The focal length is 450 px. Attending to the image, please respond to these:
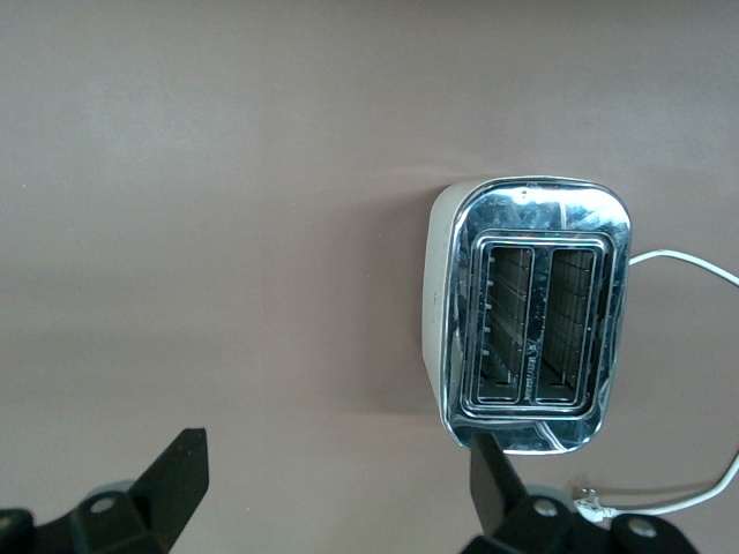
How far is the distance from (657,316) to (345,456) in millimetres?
444

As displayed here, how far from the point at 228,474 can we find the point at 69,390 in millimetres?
236

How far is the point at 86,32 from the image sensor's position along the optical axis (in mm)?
497

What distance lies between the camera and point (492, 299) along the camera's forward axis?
1.551 ft

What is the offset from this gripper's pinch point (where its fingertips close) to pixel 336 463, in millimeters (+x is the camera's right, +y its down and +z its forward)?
(-38, 191, 441)

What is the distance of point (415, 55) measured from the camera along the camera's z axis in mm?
503

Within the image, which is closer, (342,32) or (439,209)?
(439,209)

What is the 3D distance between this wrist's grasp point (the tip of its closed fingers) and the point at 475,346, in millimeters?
245

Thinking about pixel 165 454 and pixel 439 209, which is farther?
pixel 439 209

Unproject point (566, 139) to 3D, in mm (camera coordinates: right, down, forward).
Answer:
(227, -164, 521)

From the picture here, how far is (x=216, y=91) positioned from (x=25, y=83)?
0.218m

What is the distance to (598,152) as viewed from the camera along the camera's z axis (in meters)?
0.524

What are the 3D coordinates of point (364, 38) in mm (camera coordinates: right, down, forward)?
(-9, -270, 499)

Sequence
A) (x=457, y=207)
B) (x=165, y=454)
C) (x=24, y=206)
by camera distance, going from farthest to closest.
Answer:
(x=24, y=206), (x=457, y=207), (x=165, y=454)

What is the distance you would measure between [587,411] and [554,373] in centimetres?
4.5

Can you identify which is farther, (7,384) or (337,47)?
(7,384)

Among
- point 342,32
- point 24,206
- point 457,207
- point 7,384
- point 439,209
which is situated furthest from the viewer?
point 7,384

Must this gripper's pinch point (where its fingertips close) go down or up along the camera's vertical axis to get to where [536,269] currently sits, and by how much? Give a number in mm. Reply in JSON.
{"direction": "up", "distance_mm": 68}

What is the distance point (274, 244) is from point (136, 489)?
17.52 inches

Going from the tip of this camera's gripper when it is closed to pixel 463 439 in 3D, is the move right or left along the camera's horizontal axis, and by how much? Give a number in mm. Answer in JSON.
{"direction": "right", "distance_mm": 92}

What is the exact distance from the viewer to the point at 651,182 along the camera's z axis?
1.742 ft

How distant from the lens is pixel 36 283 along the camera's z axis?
552 millimetres

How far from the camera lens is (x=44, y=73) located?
19.89 inches

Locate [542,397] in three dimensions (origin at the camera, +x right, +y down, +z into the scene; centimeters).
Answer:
(15.0, 10.5, 39.5)

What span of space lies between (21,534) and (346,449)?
533 mm

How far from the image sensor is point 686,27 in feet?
1.634

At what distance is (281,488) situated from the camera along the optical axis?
61.2 cm
